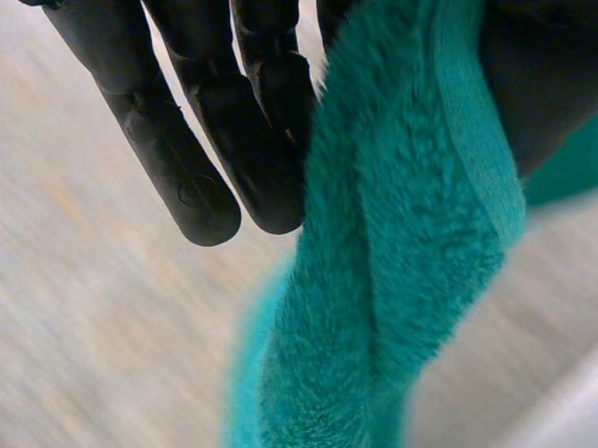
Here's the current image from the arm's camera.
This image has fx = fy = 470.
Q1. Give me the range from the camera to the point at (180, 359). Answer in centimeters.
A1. 56.9 centimeters

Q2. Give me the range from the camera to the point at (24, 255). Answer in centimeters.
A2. 57.8 centimeters

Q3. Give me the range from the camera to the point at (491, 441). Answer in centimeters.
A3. 57.1 centimeters

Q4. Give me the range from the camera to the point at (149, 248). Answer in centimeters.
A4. 58.6 centimeters

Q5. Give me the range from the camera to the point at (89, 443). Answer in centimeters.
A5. 55.1 centimeters

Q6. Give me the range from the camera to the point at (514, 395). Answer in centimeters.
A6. 58.0 centimeters

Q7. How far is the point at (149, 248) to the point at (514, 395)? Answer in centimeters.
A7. 49.8 centimeters

